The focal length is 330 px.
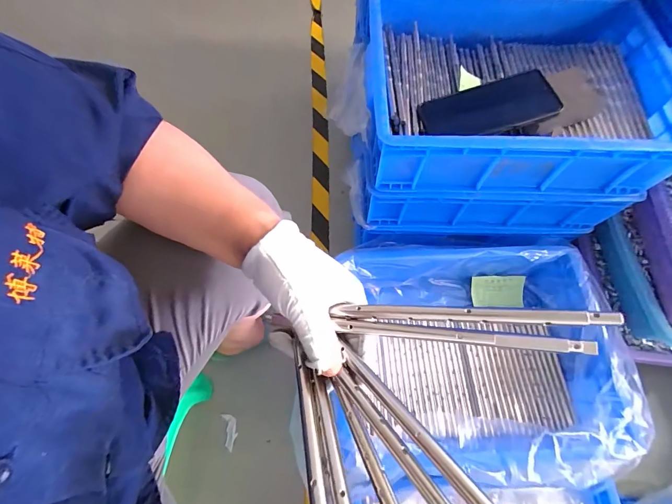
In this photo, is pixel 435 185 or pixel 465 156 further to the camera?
pixel 435 185

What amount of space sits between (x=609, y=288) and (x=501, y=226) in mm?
297

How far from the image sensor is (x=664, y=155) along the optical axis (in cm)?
40.0

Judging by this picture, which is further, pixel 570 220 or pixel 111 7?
pixel 111 7

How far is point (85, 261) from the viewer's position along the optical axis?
22.6 centimetres

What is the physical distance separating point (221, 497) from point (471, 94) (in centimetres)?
74.4

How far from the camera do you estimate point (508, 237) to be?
59.6 cm

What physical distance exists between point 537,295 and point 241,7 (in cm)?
144.2

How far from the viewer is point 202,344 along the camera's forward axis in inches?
15.10

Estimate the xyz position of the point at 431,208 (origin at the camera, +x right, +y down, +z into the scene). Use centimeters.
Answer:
(15.7, -7.1, 54.3)

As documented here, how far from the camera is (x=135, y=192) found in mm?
270

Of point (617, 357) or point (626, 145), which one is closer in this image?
point (626, 145)

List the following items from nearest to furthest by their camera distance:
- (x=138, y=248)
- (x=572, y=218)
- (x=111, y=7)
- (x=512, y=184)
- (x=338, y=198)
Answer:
1. (x=138, y=248)
2. (x=512, y=184)
3. (x=572, y=218)
4. (x=338, y=198)
5. (x=111, y=7)

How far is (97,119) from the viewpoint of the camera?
24.1 cm

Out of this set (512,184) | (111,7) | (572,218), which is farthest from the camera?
(111,7)

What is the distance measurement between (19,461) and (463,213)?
55.4 cm

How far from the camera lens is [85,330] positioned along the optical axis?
0.676 feet

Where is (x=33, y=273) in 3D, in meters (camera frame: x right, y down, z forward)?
(-0.170, 0.012, 0.187)

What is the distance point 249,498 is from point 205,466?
0.095m

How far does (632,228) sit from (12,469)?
849 millimetres

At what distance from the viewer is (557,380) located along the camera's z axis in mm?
545

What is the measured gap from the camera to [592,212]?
0.524m

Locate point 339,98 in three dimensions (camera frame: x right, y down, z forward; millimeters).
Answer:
(7, -284, 613)
